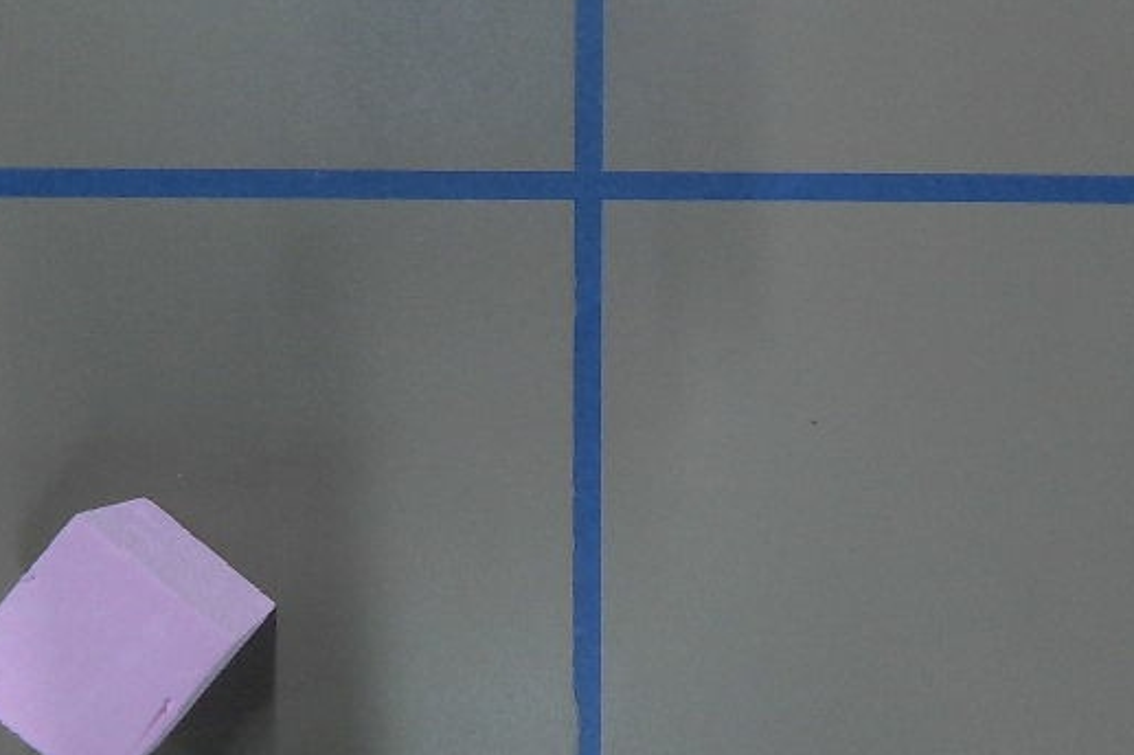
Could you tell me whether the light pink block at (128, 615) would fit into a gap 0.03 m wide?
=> No
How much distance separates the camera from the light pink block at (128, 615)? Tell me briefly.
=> Close to 0.293 m.
